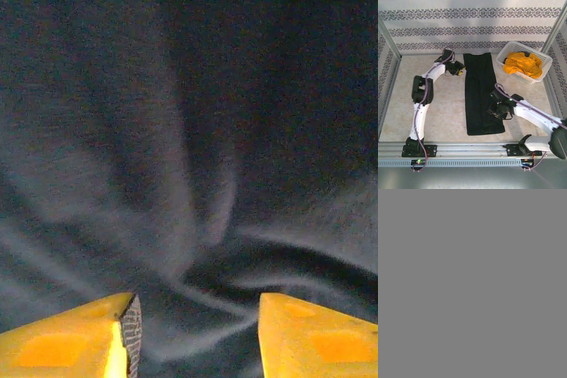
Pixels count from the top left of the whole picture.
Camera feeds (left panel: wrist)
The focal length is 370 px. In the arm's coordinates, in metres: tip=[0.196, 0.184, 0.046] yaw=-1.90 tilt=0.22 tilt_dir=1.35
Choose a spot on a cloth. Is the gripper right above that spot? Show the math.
Cloth: at (179, 132)
Spot straight below the gripper: (223, 223)
Offset right in the image ~ -0.015 m
Offset up in the image ~ 0.034 m
Image right, in the arm's axes = (cos(yaw), sin(yaw)) = (cos(-1.90), sin(-1.90)) = (-0.323, -0.946)
Image up, in the arm's axes = (-sin(yaw), cos(yaw)) = (0.946, -0.323)
Move = offset right * image right + offset up * image up = -0.015 * (-0.323, -0.946) + 0.034 * (0.946, -0.323) = (0.037, 0.003) m
New position = tip + move = (0.196, 0.184) + (0.037, 0.003) = (0.233, 0.187) m
Length of the move = sqrt(0.037**2 + 0.003**2) = 0.037 m
Lined up (within 0.02 m)? 0.037 >= 0.02, so no
